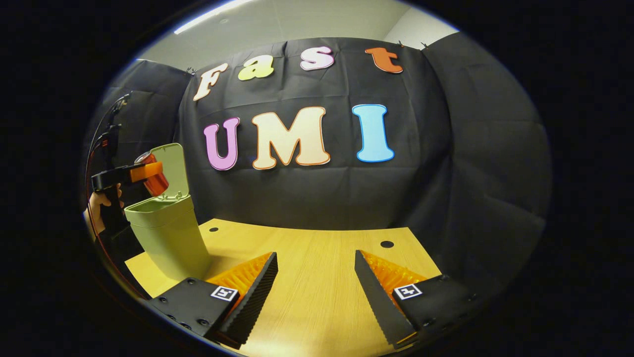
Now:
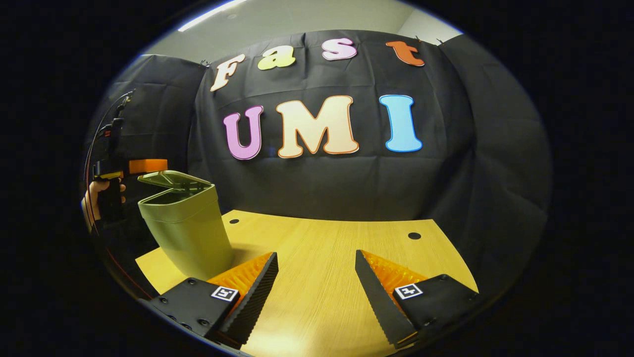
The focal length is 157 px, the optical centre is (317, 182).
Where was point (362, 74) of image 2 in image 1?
[337, 84]
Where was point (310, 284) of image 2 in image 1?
[280, 290]
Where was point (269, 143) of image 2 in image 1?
[245, 154]
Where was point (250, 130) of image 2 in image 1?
[227, 141]
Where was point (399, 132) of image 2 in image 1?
[370, 142]
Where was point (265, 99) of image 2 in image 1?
[243, 110]
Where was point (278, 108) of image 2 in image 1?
[254, 120]
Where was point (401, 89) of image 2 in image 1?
[375, 98]
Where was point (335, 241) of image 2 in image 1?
[307, 250]
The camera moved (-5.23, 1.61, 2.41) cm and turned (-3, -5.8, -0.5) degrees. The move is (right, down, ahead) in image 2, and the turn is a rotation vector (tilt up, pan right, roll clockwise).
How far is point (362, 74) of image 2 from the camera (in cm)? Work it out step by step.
Same point in image 1: (337, 84)
Lens distortion: too large to triangulate
Estimated depth ≈ 55.9 cm
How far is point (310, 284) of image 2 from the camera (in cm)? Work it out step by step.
Same point in image 1: (280, 290)
Lens distortion: too large to triangulate
Estimated depth ≈ 33.7 cm
